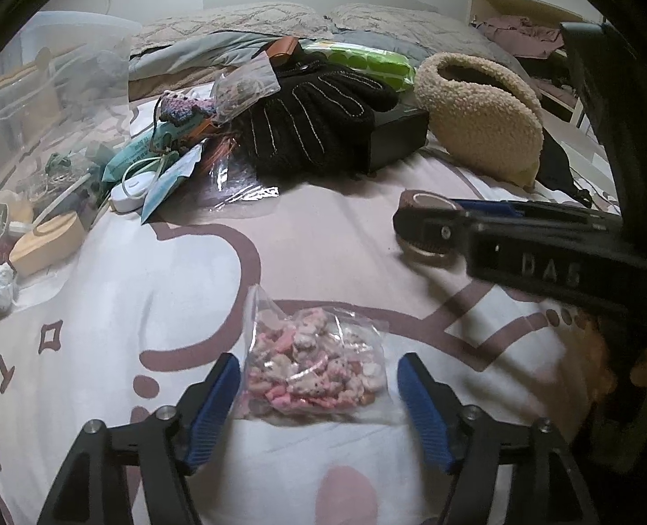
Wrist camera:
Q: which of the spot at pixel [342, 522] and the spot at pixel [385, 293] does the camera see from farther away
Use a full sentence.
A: From the camera's viewpoint, the farther of the spot at pixel [342, 522] and the spot at pixel [385, 293] is the spot at pixel [385, 293].
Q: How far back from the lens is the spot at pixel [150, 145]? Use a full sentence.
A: The distance from the camera to the spot at pixel [150, 145] is 8.3 inches.
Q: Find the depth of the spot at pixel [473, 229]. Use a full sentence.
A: The spot at pixel [473, 229] sits 3.2 inches from the camera.
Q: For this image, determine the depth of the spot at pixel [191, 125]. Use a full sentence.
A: The spot at pixel [191, 125] sits 9.1 inches from the camera.
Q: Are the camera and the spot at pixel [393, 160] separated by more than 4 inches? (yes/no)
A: yes
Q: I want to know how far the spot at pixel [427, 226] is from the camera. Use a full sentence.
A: Looking through the camera, the spot at pixel [427, 226] is about 5.0 inches away.
